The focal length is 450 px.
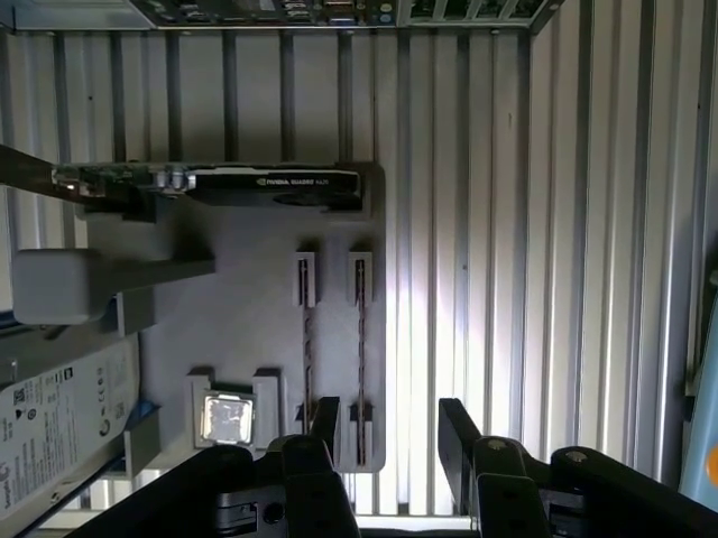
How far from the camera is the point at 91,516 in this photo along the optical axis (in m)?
0.33

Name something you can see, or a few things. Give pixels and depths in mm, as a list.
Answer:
- ram (361, 343): 302 mm

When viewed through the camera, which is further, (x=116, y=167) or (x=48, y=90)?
(x=48, y=90)

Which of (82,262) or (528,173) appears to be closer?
(82,262)

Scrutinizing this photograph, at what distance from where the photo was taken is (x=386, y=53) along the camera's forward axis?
11.48 inches

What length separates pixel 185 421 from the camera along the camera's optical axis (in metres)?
0.31

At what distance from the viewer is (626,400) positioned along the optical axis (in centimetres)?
31.1

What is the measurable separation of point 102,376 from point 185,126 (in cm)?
17.0

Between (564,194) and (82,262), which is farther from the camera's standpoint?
(564,194)

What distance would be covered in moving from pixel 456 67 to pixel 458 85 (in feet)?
0.04

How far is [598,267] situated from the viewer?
30.2 cm

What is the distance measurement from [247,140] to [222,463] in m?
0.24

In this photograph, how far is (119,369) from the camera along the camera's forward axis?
282mm

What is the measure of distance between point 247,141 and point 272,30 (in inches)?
2.93

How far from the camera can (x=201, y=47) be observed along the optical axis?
0.967 feet

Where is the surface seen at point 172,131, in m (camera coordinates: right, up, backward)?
(-0.128, 0.097, -0.300)

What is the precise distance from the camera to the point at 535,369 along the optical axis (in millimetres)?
310

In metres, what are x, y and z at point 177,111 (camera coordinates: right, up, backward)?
(-0.123, 0.110, -0.299)
